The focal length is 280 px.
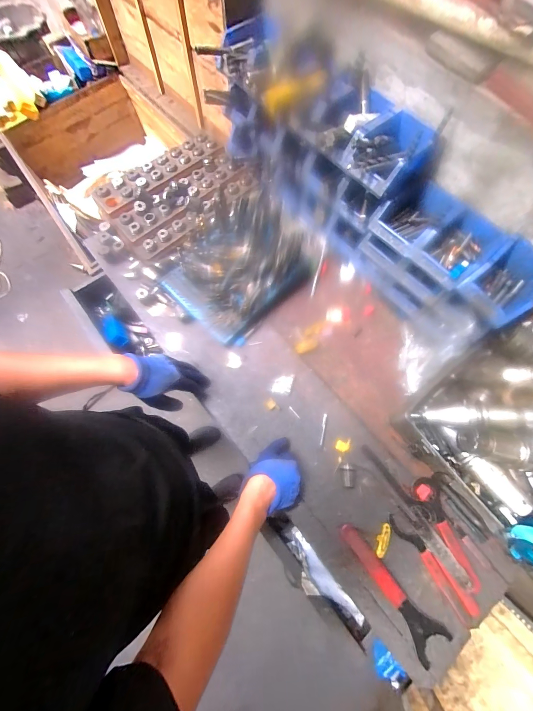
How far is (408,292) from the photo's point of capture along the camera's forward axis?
0.633 meters

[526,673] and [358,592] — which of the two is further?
[526,673]

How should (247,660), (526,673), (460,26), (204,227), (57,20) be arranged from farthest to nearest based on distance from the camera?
(57,20) → (247,660) → (526,673) → (204,227) → (460,26)

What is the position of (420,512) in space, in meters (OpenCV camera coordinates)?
(0.293, 0.297, 0.527)

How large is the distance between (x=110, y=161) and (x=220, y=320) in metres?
1.304

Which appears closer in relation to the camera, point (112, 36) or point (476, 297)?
point (476, 297)

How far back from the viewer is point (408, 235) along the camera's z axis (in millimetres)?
597

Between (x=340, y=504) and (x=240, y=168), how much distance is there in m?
0.834

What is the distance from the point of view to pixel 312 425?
0.592 metres

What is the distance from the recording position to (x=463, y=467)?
51.1cm

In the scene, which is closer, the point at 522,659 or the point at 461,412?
the point at 461,412

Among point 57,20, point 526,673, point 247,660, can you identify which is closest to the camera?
point 526,673

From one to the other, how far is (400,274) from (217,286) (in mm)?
416

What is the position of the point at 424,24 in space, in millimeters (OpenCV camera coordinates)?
(257, -539, 452)

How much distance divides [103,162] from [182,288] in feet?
3.852

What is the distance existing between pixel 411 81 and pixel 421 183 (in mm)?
169

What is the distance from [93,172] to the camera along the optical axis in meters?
1.355

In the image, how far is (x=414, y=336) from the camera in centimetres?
64.5

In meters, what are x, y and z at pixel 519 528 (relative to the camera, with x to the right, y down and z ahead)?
(0.399, 0.273, 0.438)

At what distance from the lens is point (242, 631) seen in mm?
1101

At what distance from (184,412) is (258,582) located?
0.771m

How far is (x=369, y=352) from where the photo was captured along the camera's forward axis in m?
0.648

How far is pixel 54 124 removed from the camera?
115.4 cm
